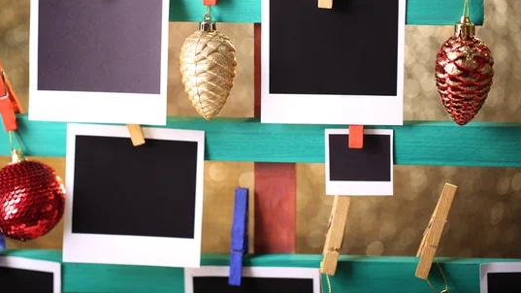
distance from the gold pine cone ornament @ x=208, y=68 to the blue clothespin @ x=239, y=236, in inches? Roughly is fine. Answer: Approximately 6 in.
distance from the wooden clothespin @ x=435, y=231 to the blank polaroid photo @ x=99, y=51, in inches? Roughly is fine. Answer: Approximately 11 in.
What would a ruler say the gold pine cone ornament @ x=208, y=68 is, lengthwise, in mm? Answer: Estimated 72 mm.
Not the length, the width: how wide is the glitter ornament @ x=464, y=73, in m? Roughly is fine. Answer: I'd put it at 0.04 m.
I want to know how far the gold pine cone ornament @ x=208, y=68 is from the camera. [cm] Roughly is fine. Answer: Roughly 69 cm.
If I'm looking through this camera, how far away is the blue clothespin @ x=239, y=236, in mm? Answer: The blue clothespin @ x=239, y=236 sits about 763 mm away.
